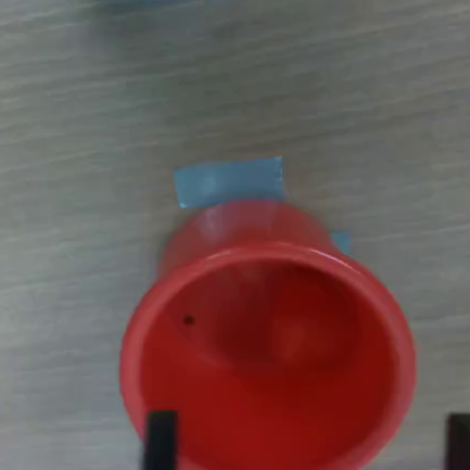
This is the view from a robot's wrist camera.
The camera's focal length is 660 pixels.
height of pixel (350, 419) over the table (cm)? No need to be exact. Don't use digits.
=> Six centimetres.
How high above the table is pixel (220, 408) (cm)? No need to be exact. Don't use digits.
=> Four centimetres.
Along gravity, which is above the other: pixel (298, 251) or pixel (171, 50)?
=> Pixel (298, 251).
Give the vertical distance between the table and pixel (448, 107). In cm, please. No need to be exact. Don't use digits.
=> Zero centimetres.
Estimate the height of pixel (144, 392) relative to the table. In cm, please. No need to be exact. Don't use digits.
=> Seven centimetres.
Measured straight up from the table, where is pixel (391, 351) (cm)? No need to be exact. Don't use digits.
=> Eight centimetres.
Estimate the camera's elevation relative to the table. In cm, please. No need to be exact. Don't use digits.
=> Twenty-six centimetres.
